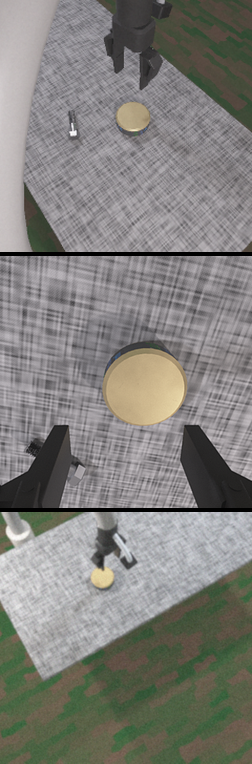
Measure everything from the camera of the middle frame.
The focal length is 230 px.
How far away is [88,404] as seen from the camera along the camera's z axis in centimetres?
27.0

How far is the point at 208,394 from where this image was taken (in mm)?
271

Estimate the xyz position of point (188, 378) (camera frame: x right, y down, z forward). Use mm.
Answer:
(71, -4, 263)

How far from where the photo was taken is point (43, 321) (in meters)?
0.232

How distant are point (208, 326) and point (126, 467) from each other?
0.669ft

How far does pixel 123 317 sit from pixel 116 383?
6.8 cm

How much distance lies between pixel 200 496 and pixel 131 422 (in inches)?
5.70

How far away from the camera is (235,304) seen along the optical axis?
23.4cm

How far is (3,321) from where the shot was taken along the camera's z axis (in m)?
0.231

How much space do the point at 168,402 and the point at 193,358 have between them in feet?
0.195

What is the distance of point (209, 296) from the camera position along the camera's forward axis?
23.0 centimetres

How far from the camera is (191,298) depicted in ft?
0.754

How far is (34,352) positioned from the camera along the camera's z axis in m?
0.245

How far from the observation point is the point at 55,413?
0.273m

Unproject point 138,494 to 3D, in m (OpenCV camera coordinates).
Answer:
(0.018, 0.160, 0.328)

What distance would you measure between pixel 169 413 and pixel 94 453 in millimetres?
120

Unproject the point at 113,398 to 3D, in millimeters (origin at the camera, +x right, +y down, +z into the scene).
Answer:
(-13, 17, 230)
